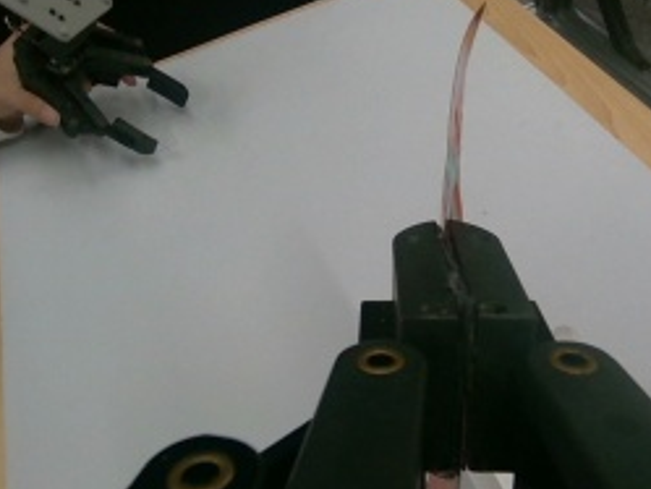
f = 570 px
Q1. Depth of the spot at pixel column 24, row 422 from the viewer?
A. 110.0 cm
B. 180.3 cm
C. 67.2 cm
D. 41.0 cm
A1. D

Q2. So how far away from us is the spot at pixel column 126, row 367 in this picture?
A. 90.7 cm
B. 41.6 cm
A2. B

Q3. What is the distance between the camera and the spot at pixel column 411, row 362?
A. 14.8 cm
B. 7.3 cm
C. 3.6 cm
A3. B

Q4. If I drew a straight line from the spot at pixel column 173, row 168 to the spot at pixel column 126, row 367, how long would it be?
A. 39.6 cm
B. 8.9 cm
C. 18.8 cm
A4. C

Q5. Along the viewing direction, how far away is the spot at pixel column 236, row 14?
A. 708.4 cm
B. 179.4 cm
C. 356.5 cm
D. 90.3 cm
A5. D

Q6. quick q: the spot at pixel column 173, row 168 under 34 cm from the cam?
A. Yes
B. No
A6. B

